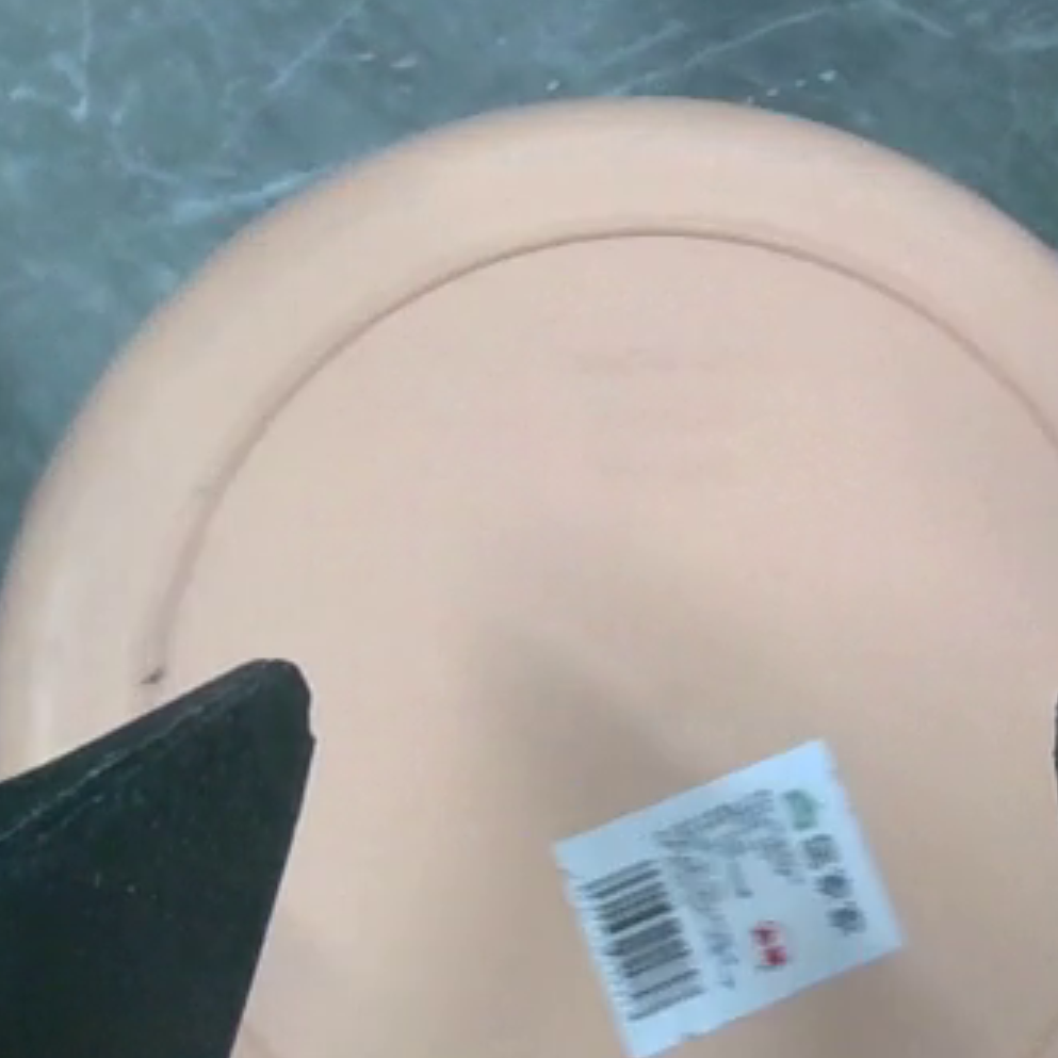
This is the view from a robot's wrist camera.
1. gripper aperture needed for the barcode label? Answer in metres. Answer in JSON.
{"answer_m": 0.042}
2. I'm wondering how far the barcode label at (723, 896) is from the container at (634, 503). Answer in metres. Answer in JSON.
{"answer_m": 0.059}
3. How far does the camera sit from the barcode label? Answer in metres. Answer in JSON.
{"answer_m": 0.202}
